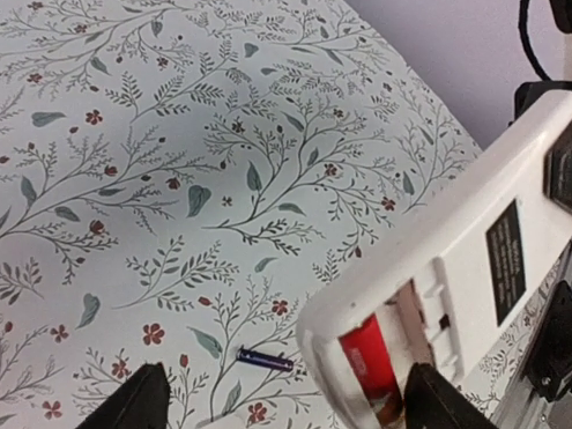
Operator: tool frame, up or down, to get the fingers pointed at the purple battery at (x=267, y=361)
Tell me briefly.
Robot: Move the gripper down.
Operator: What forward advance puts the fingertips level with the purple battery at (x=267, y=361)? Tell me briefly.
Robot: 13.3 cm in the pointing direction.
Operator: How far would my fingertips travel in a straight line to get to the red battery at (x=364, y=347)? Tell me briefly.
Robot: Around 3.1 cm, I'd say.
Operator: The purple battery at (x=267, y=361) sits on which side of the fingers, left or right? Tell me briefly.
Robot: Left, judging by the image.
